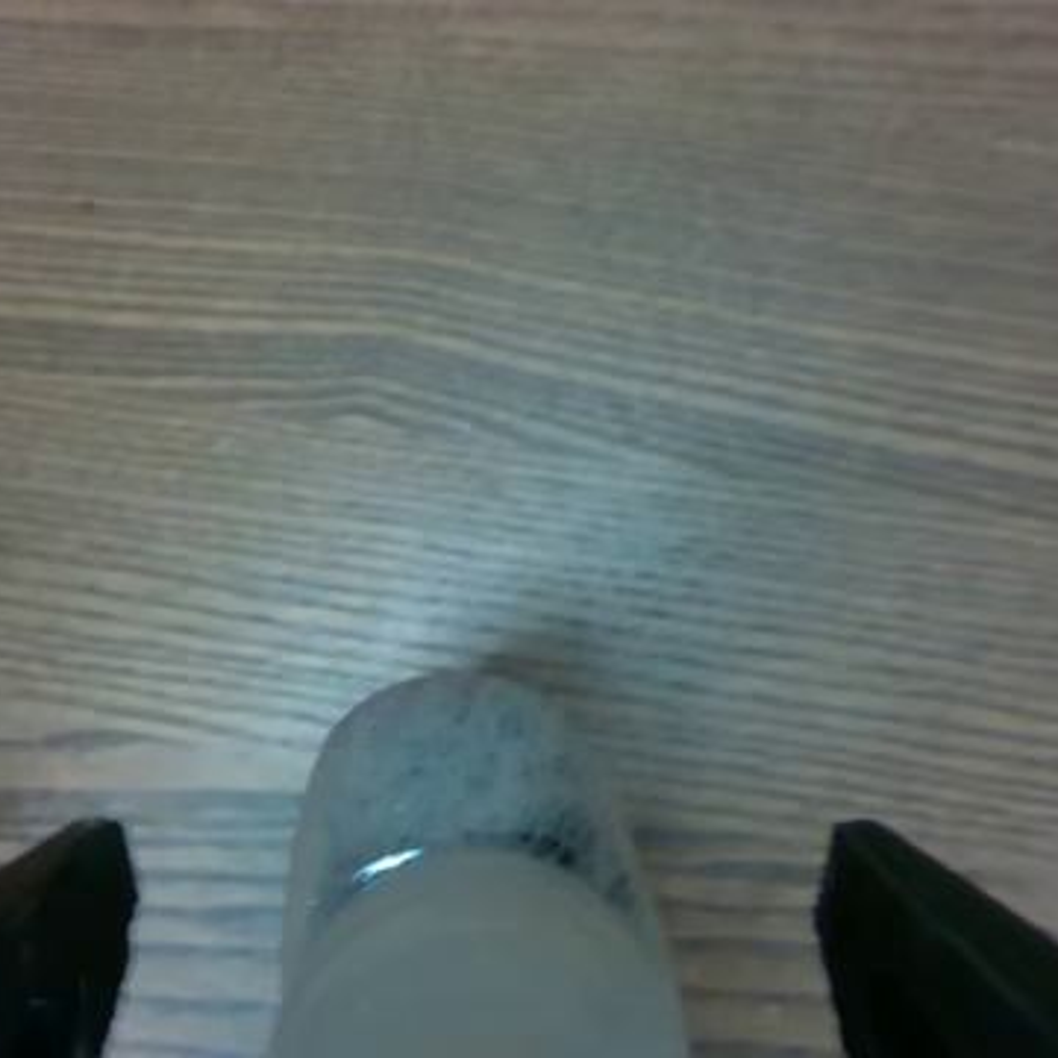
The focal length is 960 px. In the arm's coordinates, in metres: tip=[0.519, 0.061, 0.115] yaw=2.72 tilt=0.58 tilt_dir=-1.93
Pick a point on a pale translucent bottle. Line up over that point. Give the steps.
Pale translucent bottle: pixel (459, 794)
Where the gripper would land: (468, 835)
Offset right in the image ≈ -0.001 m
Offset up in the image ≈ 0.005 m
Image right, in the arm's axes = (cos(yaw), sin(yaw)) = (cos(2.72), sin(2.72)) = (-0.912, 0.409)
Image up, in the arm's axes = (-sin(yaw), cos(yaw)) = (-0.409, -0.912)
Move = offset right × image right + offset up × image up = -0.001 × (-0.912, 0.409) + 0.005 × (-0.409, -0.912) = (-0.001, -0.005) m
Goal = tip + move = (0.519, 0.061) + (-0.001, -0.005) = (0.518, 0.056) m
Length of the move = √((-0.001)² + (-0.005)²) = 0.005 m
Lined up before the move (within 0.02 m)? 0.005 < 0.02, so yes
